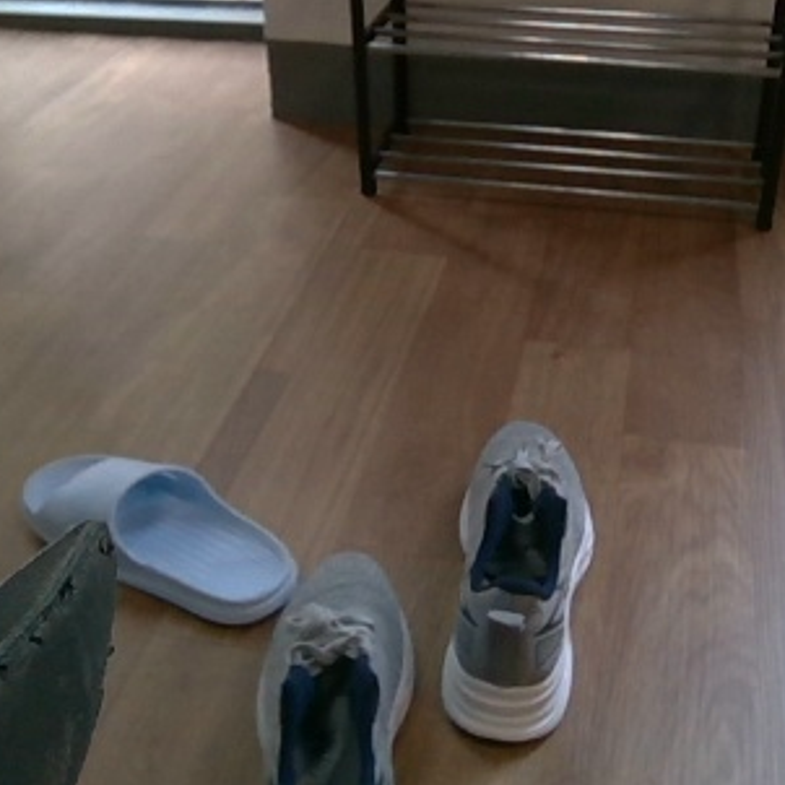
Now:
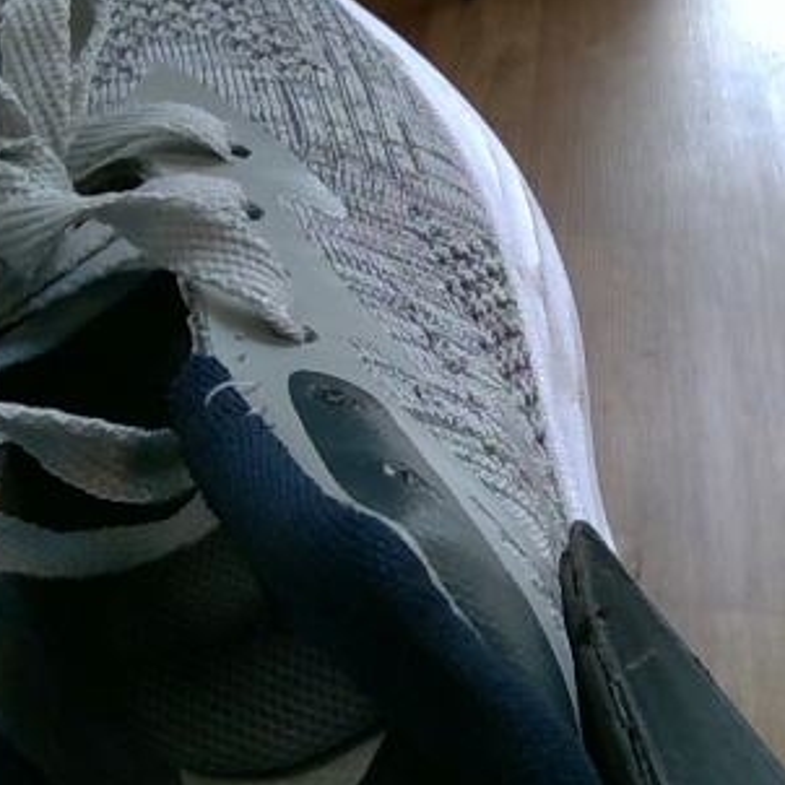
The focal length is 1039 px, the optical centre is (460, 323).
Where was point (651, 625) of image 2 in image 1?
on the gripper
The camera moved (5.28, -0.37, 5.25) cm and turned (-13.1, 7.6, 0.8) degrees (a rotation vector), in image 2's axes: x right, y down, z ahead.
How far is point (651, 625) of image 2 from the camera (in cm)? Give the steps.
Same point in image 1: it moves with the camera, so can't triangulate
Depth ≈ 7.7 cm
